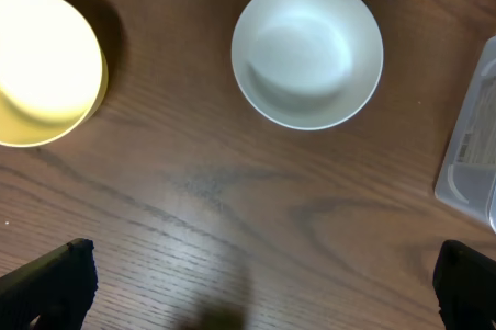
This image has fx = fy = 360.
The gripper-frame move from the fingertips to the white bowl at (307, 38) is four centimetres to the right, one centimetre up and twenty-six centimetres forward.
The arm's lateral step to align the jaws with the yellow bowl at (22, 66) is twenty-one centimetres to the left.
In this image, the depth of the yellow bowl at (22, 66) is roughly thirty-one centimetres.
